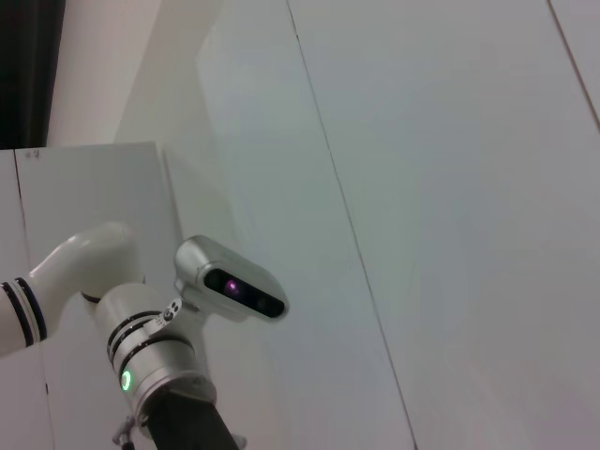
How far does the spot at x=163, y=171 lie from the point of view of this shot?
It's 150.1 cm away.
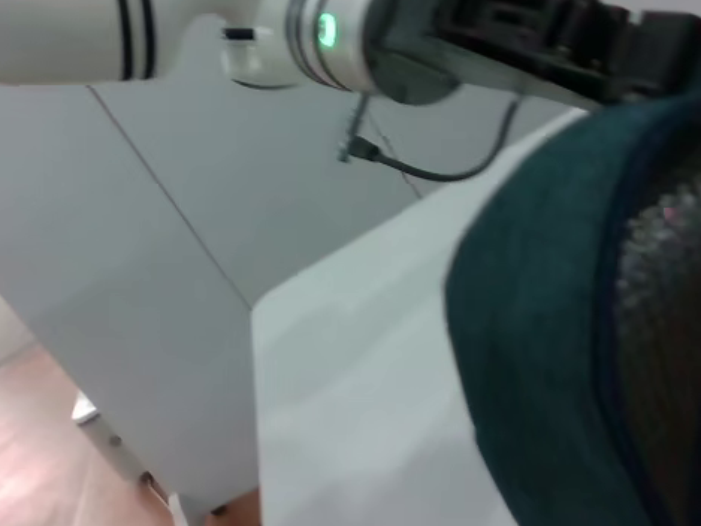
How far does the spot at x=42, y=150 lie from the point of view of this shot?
It's 147.4 cm away.
